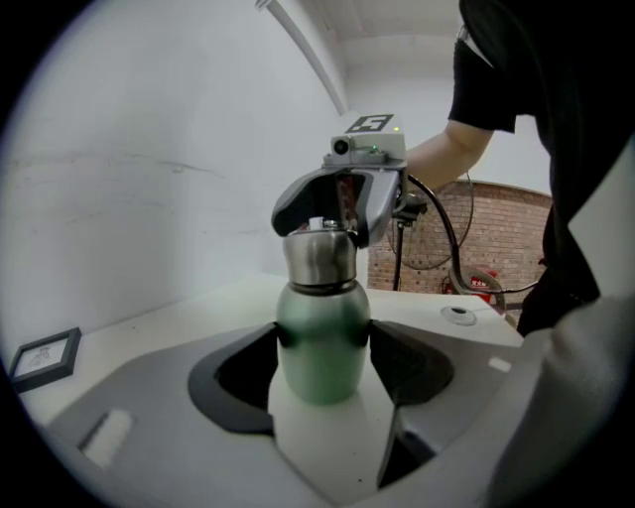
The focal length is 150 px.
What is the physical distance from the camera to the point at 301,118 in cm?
59.4

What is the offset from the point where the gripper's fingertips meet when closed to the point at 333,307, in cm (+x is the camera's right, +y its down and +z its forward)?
(0.2, -1.9, -1.8)

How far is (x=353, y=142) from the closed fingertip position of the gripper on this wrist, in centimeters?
18.3

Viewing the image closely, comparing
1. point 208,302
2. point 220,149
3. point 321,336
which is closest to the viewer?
point 321,336

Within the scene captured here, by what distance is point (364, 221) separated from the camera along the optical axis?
84 mm

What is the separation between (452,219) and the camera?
1117 millimetres

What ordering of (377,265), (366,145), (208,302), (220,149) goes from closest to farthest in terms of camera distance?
(366,145) → (208,302) → (220,149) → (377,265)

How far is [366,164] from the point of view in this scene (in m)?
0.142

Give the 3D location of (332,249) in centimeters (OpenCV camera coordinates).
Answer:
(0.9, -0.2, 9.1)

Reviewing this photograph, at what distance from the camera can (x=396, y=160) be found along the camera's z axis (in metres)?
0.135

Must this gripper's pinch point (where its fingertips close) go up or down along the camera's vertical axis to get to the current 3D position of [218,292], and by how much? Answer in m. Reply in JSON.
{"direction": "down", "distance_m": 0.039}

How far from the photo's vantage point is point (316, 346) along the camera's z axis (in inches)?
3.62

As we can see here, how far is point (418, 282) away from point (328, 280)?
1.491 metres

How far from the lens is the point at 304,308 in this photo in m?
0.094

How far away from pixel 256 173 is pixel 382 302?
1.580 ft

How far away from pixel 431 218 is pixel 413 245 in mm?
305

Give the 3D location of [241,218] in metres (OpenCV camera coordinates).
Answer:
(-0.213, -0.094, 0.382)

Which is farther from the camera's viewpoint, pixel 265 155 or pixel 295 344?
pixel 265 155

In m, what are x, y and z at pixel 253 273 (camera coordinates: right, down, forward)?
(-0.200, 0.063, 0.434)

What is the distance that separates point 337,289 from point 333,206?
0.106m

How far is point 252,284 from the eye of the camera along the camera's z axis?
0.366 meters

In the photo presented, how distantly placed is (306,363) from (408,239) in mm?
1490

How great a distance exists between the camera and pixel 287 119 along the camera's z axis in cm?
50.2

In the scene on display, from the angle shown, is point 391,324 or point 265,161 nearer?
point 391,324

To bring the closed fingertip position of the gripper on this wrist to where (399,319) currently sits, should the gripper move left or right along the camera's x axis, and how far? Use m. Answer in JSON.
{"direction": "right", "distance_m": 0.113}

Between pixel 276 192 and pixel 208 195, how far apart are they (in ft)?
0.832

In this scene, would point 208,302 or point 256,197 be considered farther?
point 256,197
